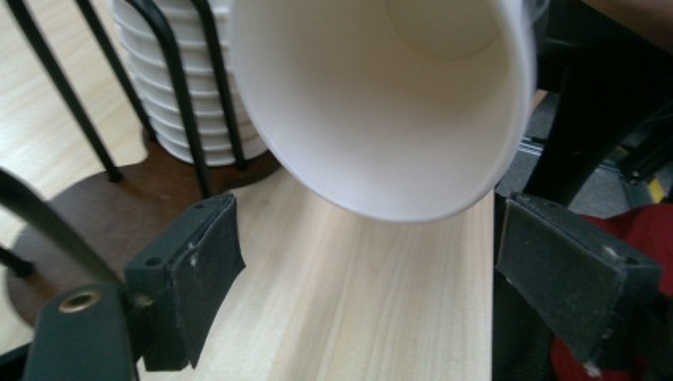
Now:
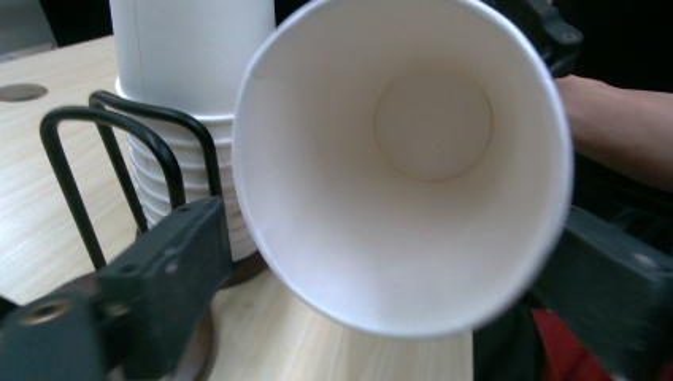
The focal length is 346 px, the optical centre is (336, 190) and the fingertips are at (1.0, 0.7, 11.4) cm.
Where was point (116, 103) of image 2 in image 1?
out of view
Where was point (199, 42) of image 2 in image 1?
out of view
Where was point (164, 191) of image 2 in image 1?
[164, 78]
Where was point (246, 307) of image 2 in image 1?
[263, 205]
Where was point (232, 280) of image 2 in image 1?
[246, 179]
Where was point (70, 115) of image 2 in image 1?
out of view
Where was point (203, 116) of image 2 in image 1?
out of view
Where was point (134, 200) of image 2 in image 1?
[132, 95]
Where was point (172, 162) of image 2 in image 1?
[171, 41]
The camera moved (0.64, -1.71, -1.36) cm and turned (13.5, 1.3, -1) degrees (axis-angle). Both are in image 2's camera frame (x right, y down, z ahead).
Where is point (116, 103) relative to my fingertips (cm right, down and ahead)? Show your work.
Match in image 1: out of view, so can't triangulate
Estimated depth ≈ 16.1 cm
Right of the camera ≈ -10.4 cm
Down from the camera ≈ -4.1 cm
From the fingertips = (right, down, depth) − fingertips = (-10.4, -4.1, 16.1) − (1.0, 0.7, 11.4) = (-11.4, -4.8, 4.7) cm
If I closed now, would that point be between the fingertips? no
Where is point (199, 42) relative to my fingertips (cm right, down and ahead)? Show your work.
Match in image 1: out of view, so can't triangulate
Estimated depth ≈ 15.0 cm
Right of the camera = (x − centre x) × depth / focal length = (199 − 336) × 15.0 / 346 = -5.9 cm
Down from the camera = (y − centre y) × depth / focal length = (42 − 190) × 15.0 / 346 = -6.4 cm
From the fingertips = (right, down, depth) − fingertips = (-5.9, -6.4, 15.0) − (1.0, 0.7, 11.4) = (-6.9, -7.1, 3.6) cm
If I closed now, would that point be between the fingertips? no
